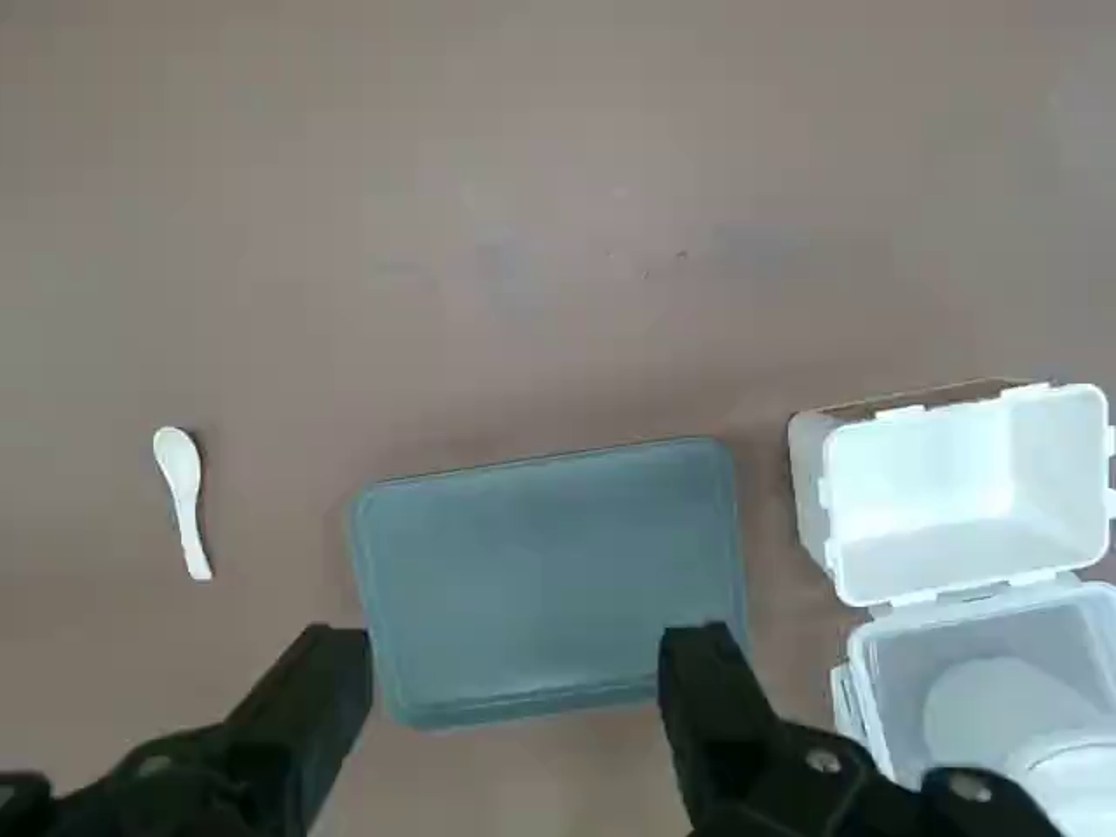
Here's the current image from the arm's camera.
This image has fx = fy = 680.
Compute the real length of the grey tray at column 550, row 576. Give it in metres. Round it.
It's 0.36 metres long.
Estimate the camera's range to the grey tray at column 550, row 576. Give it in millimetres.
It's about 627 millimetres away.
